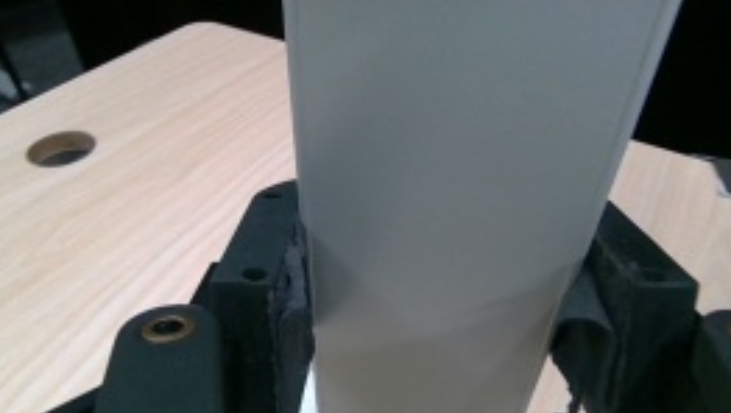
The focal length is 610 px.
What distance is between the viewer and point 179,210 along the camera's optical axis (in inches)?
16.00

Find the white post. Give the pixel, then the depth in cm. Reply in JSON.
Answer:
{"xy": [470, 146], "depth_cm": 7.2}

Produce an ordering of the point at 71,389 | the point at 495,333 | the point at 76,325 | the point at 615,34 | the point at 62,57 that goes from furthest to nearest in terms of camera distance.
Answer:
the point at 62,57, the point at 76,325, the point at 71,389, the point at 495,333, the point at 615,34

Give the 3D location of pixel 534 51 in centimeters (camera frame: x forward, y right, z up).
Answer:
(6.5, 1.8, 1.7)

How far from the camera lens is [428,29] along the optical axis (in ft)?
0.211

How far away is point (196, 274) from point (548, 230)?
0.310 metres

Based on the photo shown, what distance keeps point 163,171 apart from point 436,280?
0.390m

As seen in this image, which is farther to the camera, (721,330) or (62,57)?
(62,57)

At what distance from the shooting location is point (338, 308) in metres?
0.092

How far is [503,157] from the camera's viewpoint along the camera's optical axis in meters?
0.073

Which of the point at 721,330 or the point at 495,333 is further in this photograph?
the point at 495,333

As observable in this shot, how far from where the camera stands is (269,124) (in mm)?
493

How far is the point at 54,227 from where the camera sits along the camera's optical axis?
1.283ft

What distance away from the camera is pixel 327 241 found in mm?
84

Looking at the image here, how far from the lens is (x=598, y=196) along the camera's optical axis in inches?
2.98

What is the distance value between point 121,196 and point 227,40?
0.851 ft

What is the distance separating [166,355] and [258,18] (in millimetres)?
1332

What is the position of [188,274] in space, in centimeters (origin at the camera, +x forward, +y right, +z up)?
(36.1, -10.5, -4.0)
